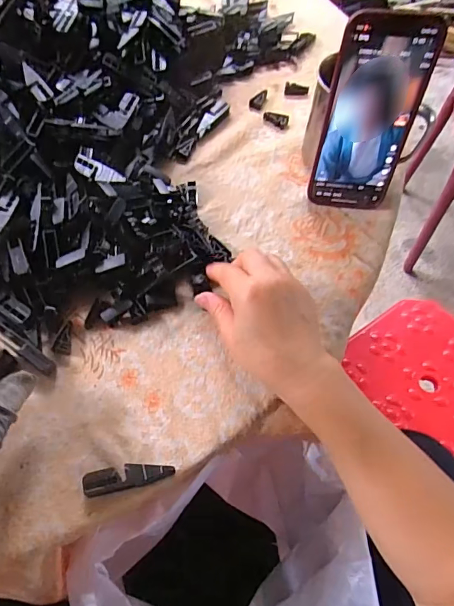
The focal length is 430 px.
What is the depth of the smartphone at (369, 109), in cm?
38.5
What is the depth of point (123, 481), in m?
0.310
